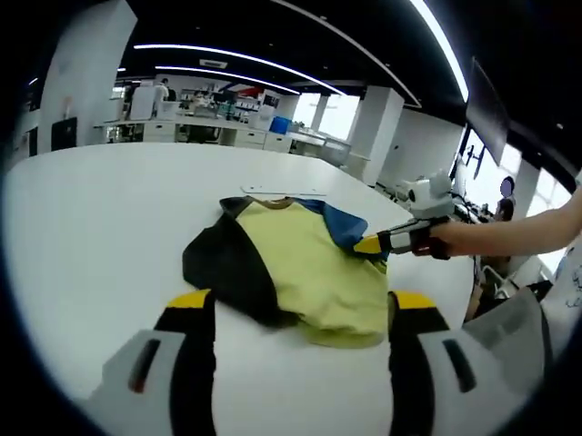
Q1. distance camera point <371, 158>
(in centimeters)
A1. 423.9 centimeters

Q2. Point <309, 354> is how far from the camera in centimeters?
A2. 17.3 centimeters

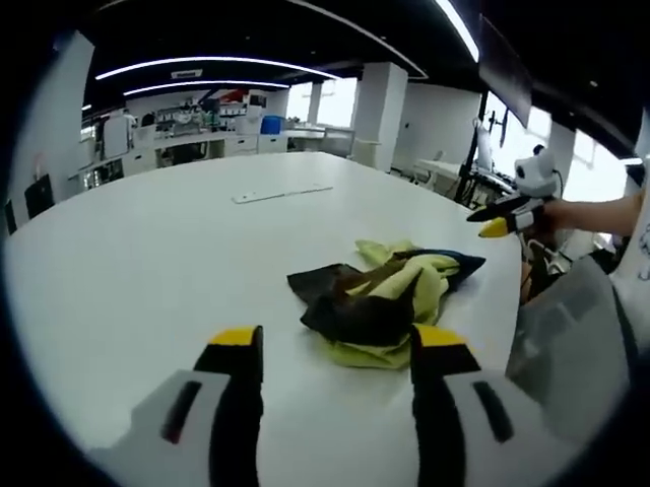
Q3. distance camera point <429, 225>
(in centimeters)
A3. 50.8 centimeters

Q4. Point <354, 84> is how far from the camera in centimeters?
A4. 485.0 centimeters

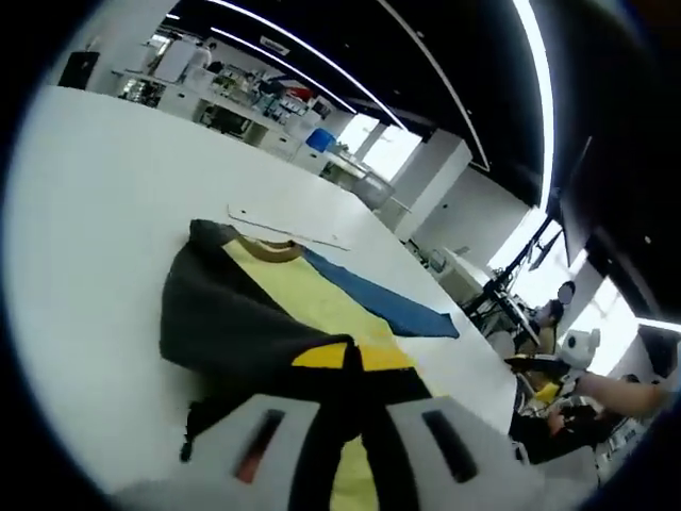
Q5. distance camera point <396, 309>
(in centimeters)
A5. 42.9 centimeters

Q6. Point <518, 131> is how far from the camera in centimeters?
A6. 235.7 centimeters

